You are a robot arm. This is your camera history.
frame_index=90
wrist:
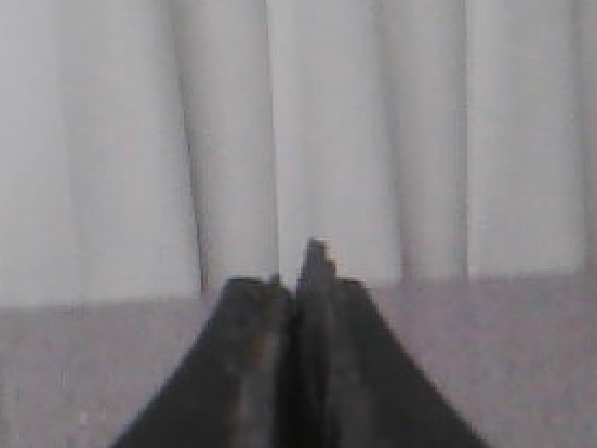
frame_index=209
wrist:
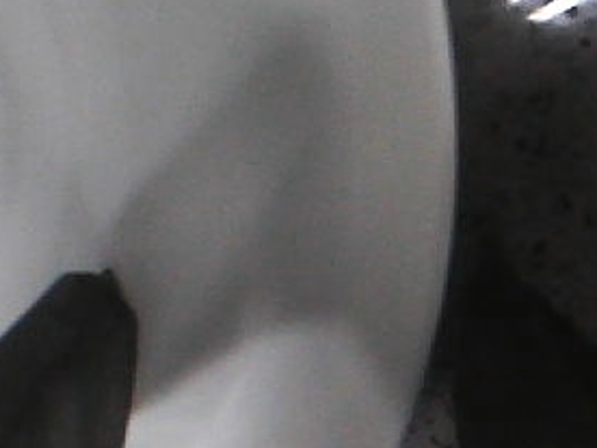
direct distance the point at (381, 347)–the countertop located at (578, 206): 0.03m
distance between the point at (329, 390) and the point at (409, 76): 0.04m
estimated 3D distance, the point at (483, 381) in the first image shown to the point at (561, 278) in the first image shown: 0.18m
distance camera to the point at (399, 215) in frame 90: 0.77m
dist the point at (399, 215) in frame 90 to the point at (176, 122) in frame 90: 0.17m
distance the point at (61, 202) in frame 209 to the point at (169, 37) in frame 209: 0.02m
